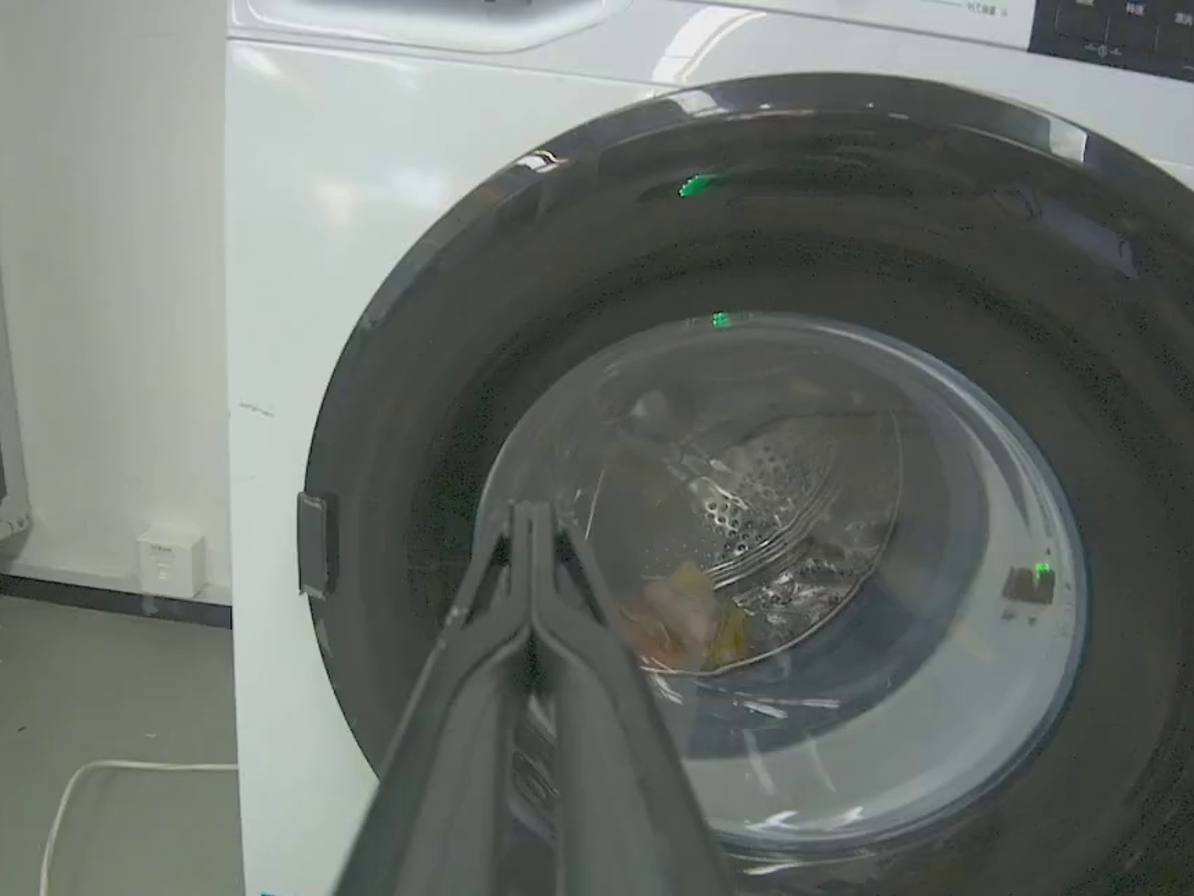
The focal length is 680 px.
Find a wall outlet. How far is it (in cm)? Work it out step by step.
Location: (167, 543)
Endpoints: (171, 525), (171, 597)
Size in the image = 597 - 525 = 72 px
Actual size ≈ 11.8 cm
Distance = focal length * actual size / size in the image = 680 * 11.8 / 72 = 111.4 cm
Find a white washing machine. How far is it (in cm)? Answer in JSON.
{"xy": [824, 285], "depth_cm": 33.7}
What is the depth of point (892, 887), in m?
0.415
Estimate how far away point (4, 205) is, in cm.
90.4
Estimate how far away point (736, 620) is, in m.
0.469
